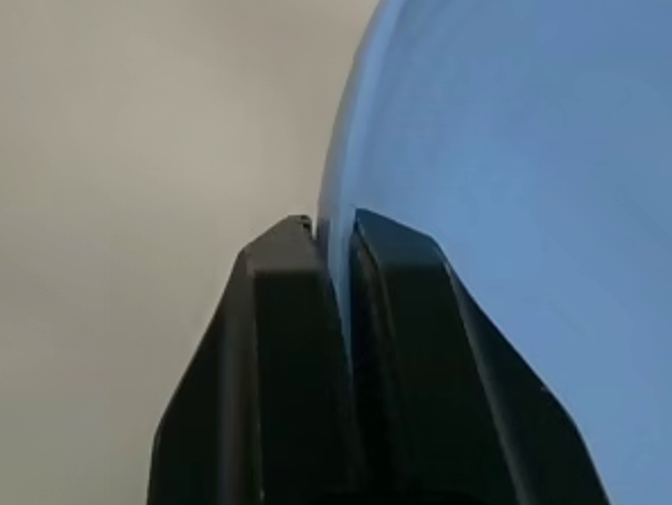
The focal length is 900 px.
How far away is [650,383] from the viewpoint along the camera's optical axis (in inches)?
5.95

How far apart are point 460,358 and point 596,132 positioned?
87 mm

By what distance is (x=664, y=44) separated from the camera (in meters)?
0.161

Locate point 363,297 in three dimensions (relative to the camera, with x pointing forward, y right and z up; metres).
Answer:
(0.081, 0.002, -0.004)

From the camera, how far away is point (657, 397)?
0.497ft

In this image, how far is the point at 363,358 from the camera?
79 mm

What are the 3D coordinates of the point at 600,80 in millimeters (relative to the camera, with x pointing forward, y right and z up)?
(152, 44, 29)

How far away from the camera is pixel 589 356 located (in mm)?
144

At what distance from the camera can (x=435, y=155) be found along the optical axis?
0.129 m

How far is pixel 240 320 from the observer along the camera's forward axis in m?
0.076

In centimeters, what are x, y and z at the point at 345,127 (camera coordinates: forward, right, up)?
(9.5, 0.1, 1.3)

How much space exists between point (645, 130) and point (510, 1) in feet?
0.120

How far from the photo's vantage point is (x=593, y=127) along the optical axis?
5.91 inches

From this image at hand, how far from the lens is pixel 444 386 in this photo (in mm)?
73
